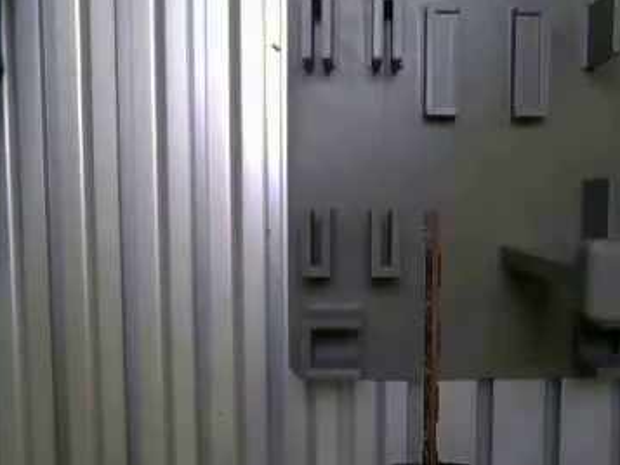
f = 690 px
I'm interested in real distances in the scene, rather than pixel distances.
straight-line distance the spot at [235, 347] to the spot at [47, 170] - 0.14 metres
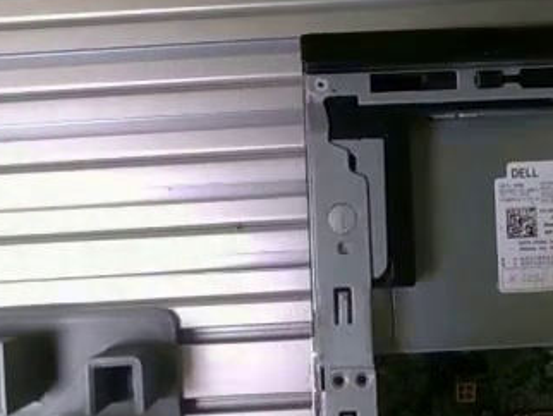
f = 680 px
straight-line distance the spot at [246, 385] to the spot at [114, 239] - 0.11 metres
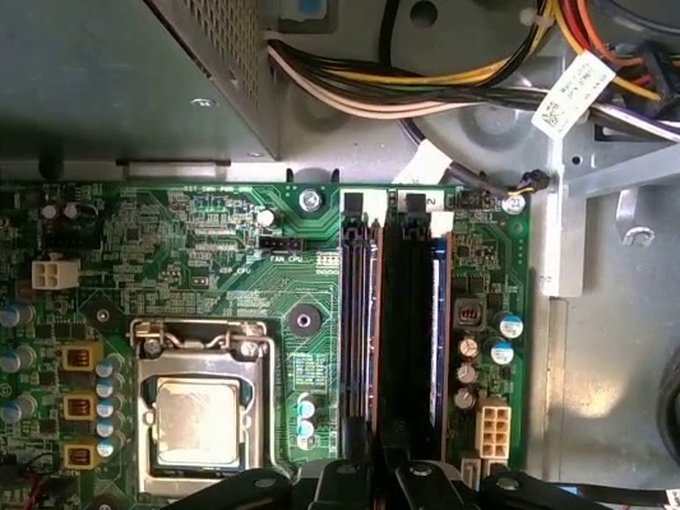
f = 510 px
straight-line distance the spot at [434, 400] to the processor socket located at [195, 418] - 0.09 metres
